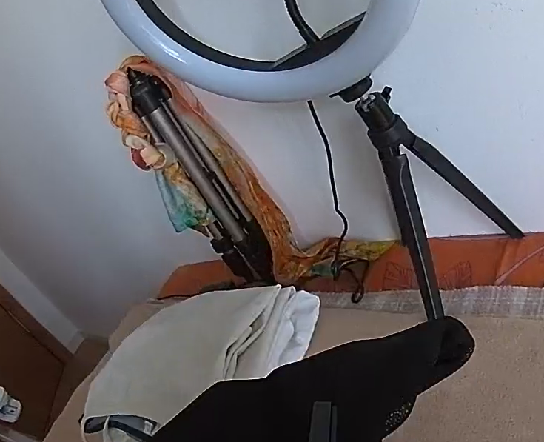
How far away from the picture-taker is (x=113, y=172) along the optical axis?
2.441 feet

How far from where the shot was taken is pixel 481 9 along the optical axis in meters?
0.294

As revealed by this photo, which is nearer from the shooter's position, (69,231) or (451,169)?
(451,169)

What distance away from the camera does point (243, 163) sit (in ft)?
1.728

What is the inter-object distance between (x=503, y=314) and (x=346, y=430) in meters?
0.293

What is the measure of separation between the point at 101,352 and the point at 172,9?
1457 millimetres

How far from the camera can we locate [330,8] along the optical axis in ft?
1.190

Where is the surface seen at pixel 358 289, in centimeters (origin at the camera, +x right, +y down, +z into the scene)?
(9.2, 7.2, 47.4)

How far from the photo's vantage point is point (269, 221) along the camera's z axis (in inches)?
21.52

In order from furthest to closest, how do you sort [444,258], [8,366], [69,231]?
[8,366]
[69,231]
[444,258]

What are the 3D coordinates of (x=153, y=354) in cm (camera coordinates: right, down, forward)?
(-13.6, 14.5, 48.8)

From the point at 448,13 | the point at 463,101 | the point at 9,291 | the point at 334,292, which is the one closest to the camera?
the point at 448,13

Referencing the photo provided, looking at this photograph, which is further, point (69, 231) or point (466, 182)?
point (69, 231)

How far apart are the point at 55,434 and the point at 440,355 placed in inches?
27.14

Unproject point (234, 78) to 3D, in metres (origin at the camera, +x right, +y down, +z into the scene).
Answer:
(-0.032, -0.117, 0.362)

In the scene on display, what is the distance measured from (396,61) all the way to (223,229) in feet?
1.027

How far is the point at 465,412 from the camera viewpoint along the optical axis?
0.946 ft

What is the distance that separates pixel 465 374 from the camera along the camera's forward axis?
313 mm

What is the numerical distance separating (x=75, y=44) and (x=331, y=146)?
0.387 m

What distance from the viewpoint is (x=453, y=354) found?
138 mm

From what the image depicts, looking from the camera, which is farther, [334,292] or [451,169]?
[334,292]

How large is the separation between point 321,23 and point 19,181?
914mm

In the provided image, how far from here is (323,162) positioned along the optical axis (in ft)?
1.620
